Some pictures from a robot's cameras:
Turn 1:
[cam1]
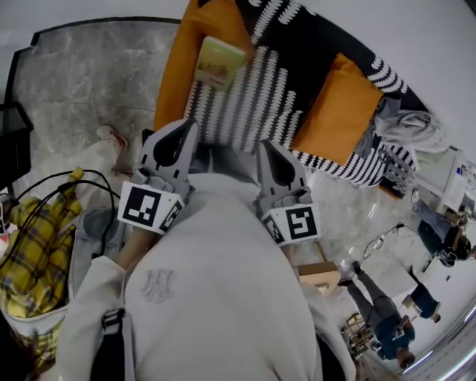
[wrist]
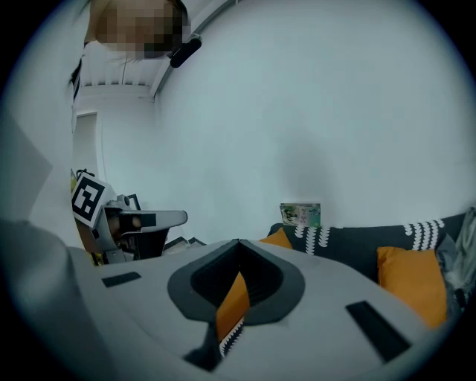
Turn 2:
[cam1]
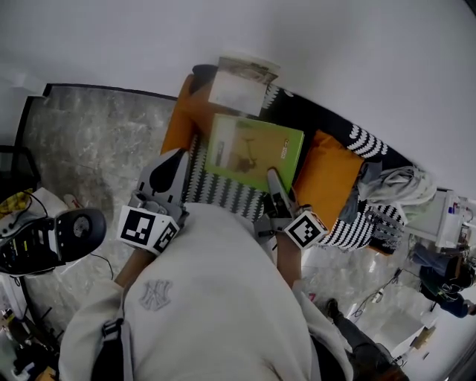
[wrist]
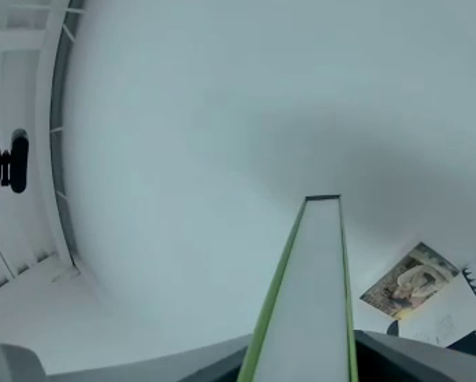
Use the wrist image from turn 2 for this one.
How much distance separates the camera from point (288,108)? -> 42.2 cm or so.
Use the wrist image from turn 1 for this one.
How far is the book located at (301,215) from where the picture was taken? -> 54.3 cm.
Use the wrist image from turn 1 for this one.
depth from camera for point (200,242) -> About 159.7 cm.
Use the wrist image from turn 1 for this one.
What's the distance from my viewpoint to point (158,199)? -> Roughly 164.3 cm from the viewpoint.
